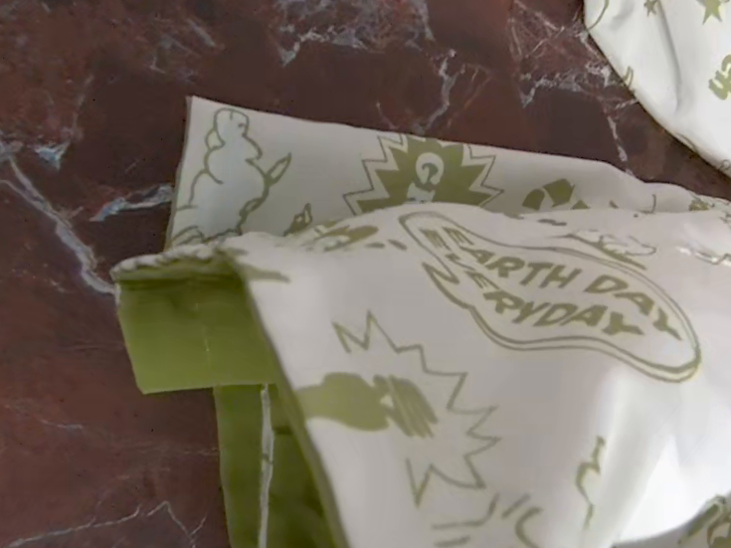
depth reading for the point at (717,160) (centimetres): 27.5
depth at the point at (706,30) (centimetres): 25.3
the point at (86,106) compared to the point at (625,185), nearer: point at (86,106)
